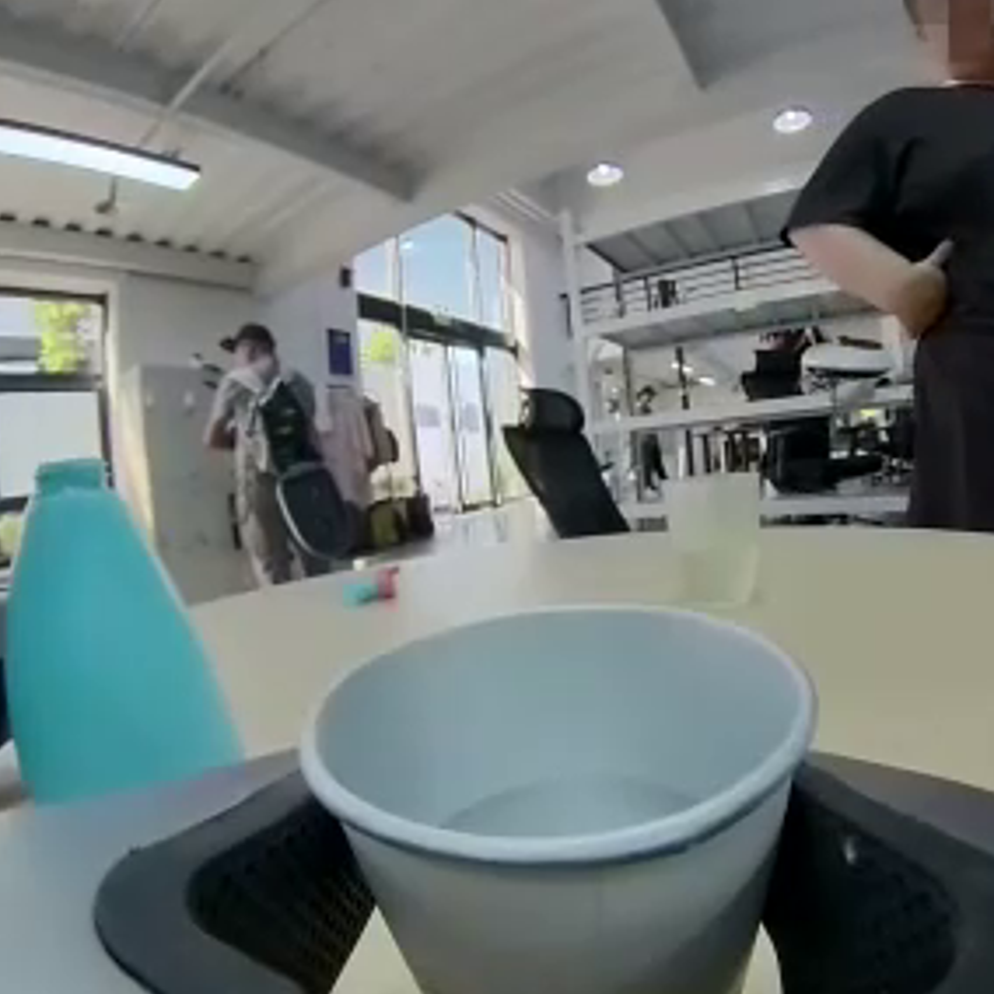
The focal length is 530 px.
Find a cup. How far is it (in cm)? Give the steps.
Position in the image: (705, 509)
Edges: (670, 539), (757, 539)
Size in the image = 757 − 670 = 87 px
Physical size ≈ 6.7 cm
Depth = focal length × physical size ÷ size in the image = 530 × 6.7 ÷ 87 = 40.8 cm
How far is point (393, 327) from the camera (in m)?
5.15
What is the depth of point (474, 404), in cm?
582.0
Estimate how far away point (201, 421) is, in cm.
333.0
